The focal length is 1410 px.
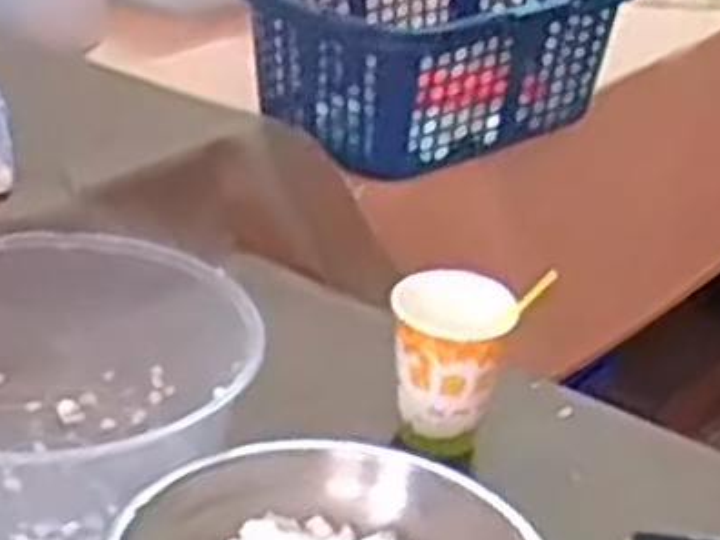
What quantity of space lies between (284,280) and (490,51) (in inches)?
11.20

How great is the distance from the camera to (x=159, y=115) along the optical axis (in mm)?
1087

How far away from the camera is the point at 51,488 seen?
790 millimetres

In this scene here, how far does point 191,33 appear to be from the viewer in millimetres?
1497

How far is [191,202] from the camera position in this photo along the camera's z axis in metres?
1.03

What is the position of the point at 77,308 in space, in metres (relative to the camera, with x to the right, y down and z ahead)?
(-0.180, 0.024, 0.887)

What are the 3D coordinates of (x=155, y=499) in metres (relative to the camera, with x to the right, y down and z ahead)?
(-0.099, 0.111, 0.671)

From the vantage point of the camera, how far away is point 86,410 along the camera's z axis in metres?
0.85

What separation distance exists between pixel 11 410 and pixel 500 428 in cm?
30.3

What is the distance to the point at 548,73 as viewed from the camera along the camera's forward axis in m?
1.30

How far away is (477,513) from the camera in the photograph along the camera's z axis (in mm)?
701

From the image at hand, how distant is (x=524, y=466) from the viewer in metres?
0.87

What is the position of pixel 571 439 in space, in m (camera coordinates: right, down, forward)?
(0.130, 0.105, 0.877)

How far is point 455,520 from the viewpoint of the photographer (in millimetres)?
708
